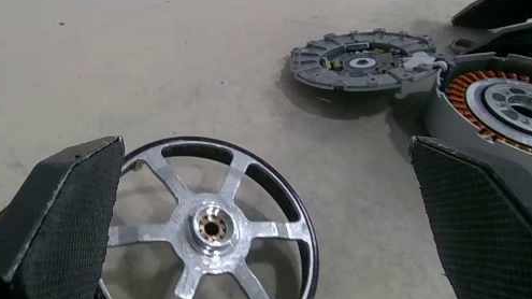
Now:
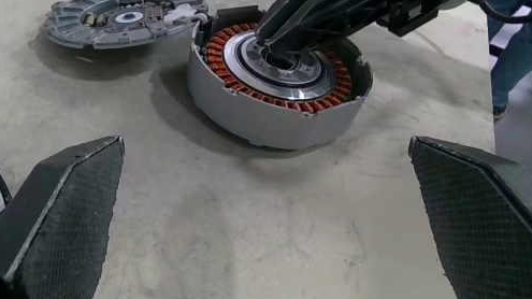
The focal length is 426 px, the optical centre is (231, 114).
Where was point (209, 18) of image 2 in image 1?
[448, 66]
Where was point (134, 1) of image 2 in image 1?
[362, 48]
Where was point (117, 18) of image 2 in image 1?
[351, 63]
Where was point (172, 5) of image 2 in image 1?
[403, 53]
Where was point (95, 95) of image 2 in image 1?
[341, 132]
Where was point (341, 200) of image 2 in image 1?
out of view
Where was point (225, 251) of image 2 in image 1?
hidden
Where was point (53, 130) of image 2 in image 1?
[312, 162]
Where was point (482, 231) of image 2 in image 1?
on the gripper
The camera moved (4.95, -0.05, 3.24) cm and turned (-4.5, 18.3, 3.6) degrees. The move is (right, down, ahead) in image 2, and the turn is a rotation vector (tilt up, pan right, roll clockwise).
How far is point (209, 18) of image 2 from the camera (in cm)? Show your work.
In image 1: (448, 66)
Lens distortion: small
With the camera's turn undone = (448, 66) rotated by (4.5, -18.3, -3.6) degrees = (294, 30)
Parallax in x = 294 - 209 = 85 px
Pixels from centre = 294 - 231 = 63 px
Depth = (focal length * move right - pixels from centre * move ahead) / parallax = (426 * 4.95 - 63 * 3.24) / 85 = (2108.7 - 204.12) / 85 = 1904.58 / 85 = 22.4 cm
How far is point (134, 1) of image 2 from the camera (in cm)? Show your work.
In image 1: (362, 48)
Lens distortion: small
With the camera's turn undone = (362, 48) rotated by (4.5, -18.3, -3.6) degrees = (218, 13)
Parallax in x = 218 - 134 = 84 px
Pixels from centre = 218 - 231 = -13 px
Depth = (focal length * move right - pixels from centre * move ahead) / parallax = (426 * 4.95 - (-13) * 3.24) / 84 = (2108.7 - (-42.12)) / 84 = 2150.82 / 84 = 25.6 cm
